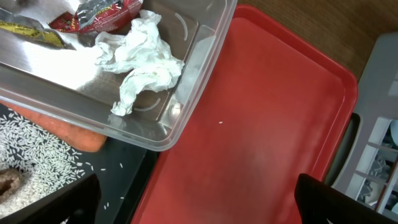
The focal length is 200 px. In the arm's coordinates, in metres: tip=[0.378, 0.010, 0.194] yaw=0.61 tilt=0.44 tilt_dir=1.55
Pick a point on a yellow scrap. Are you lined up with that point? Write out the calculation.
Yellow scrap: pixel (25, 27)
Spot straight below the gripper: (169, 135)
Gap right in the image: about -0.133 m
Gap up in the image: about 0.104 m
Image right, in the arm's axes = (cos(yaw), sin(yaw)) = (cos(0.61), sin(0.61)) = (0.820, 0.573)
Image up, in the arm's axes = (-sin(yaw), cos(yaw)) = (-0.573, 0.820)
Move = gap right * image right + gap up * image up = -0.133 * (0.820, 0.573) + 0.104 * (-0.573, 0.820) = (-0.169, 0.009) m
New position = tip + move = (0.378, 0.010) + (-0.169, 0.009) = (0.209, 0.019) m
Distance to move = sqrt((-0.169)^2 + 0.009^2) = 0.169 m
Lined up (within 0.02 m)? 0.169 >= 0.02, so no
